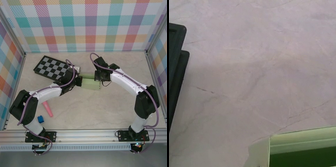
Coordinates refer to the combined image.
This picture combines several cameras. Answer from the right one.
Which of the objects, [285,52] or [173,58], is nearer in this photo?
[173,58]

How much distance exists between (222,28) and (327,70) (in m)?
0.134

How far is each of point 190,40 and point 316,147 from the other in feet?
0.627

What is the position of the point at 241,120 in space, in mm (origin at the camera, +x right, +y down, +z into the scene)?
(-11, 37, 225)

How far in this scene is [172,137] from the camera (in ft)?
0.678

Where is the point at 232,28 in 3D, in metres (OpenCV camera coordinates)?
(-0.023, -0.065, 0.279)

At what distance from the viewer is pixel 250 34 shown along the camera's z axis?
27.9 centimetres

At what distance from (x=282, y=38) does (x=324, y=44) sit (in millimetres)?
56

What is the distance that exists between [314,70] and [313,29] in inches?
2.55

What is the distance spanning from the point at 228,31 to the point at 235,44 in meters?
0.020

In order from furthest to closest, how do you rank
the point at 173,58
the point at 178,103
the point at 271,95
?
1. the point at 271,95
2. the point at 178,103
3. the point at 173,58

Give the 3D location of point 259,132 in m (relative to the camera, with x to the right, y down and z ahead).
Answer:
(0.007, 0.048, 0.222)

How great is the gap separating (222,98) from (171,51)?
6.6cm

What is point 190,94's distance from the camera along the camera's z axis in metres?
0.229

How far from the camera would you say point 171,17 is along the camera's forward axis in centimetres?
27.1

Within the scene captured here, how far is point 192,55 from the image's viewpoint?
9.89 inches

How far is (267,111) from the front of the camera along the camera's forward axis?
23.4 centimetres

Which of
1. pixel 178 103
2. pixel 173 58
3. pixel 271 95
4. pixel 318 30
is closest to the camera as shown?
pixel 173 58

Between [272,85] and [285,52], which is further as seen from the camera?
[285,52]

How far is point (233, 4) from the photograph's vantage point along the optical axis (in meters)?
0.297

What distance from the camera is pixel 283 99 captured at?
24.4 cm

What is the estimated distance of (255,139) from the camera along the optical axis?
8.55 inches

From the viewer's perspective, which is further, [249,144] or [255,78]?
[255,78]
